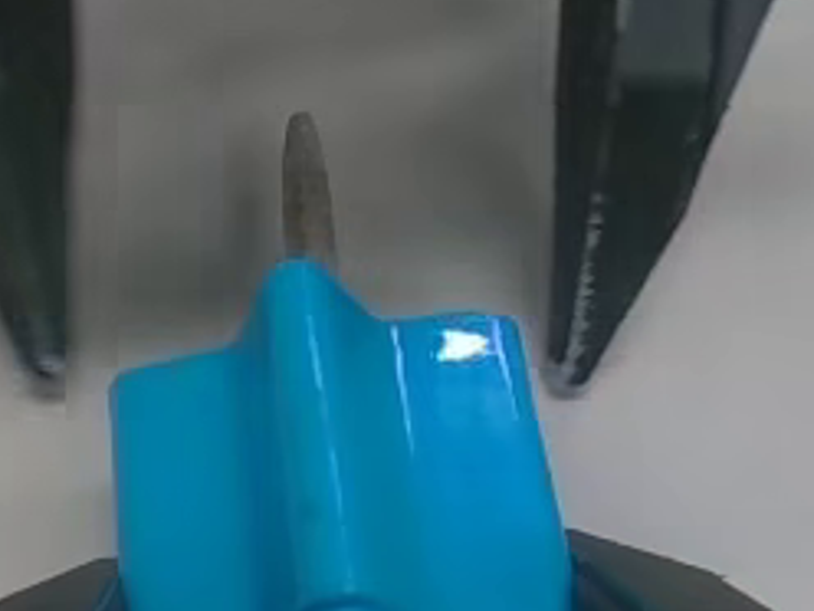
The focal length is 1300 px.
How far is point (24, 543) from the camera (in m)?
0.115
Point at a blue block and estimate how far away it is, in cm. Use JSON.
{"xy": [329, 507], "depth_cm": 8.1}
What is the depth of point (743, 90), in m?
0.132
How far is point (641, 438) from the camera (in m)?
0.116
